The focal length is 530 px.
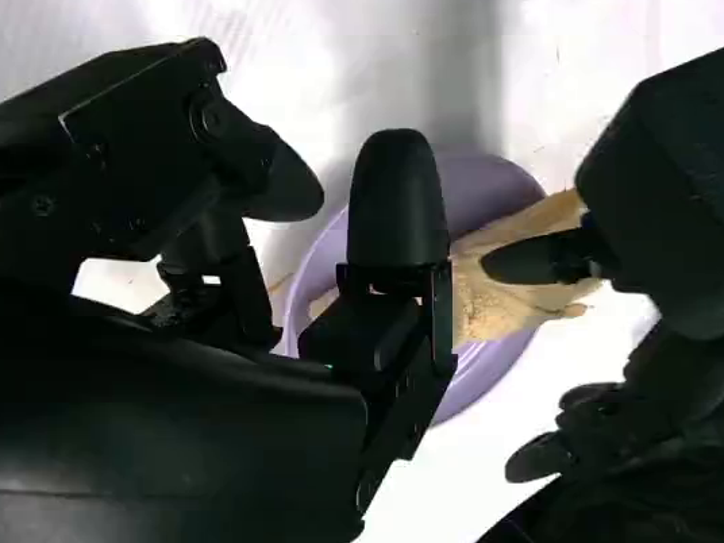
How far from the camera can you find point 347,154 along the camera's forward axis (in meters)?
0.275

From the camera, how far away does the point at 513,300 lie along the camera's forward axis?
0.271m

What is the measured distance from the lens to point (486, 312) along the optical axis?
10.91 inches

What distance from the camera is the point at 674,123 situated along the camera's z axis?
0.108m

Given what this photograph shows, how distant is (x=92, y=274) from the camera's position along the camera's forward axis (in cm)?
24.8

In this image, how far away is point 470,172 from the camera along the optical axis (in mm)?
297

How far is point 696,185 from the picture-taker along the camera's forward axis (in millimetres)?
105
